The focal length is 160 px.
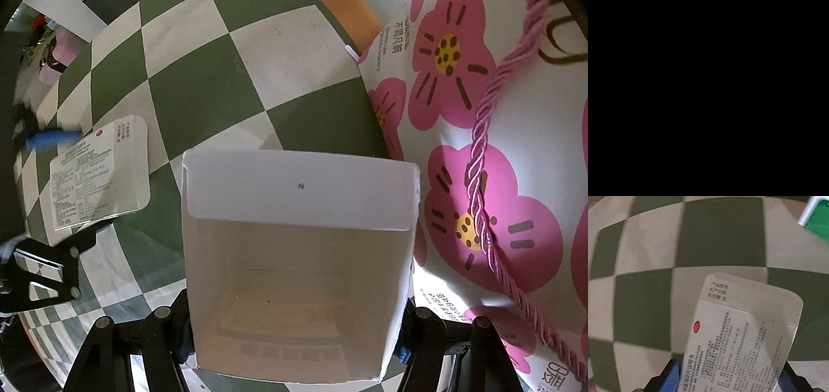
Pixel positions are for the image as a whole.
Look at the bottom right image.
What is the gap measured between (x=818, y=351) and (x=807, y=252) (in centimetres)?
7.5

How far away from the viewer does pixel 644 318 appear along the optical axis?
120 millimetres

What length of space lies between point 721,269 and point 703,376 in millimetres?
75

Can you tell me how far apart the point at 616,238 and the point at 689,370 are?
15.4 centimetres

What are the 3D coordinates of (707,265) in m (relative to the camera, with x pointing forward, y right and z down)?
(0.113, -0.001, -0.021)

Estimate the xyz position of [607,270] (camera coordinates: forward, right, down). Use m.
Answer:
(0.141, -0.110, -0.030)

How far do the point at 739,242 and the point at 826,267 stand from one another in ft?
0.23

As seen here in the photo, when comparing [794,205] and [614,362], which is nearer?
[794,205]

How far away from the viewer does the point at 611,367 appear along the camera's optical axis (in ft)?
0.41

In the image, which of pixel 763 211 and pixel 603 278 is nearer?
pixel 763 211

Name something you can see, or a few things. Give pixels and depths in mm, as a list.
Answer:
- desk (721,230): 114 mm
- flattened white medicine carton (739,357): 89 mm

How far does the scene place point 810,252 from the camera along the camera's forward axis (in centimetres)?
9.6

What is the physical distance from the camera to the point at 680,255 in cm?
12.1

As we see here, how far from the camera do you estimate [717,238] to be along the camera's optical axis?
11.4cm

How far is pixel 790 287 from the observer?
3.84 inches

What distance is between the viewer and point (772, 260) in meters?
0.10

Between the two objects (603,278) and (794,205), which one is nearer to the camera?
(794,205)

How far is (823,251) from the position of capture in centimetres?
9.4
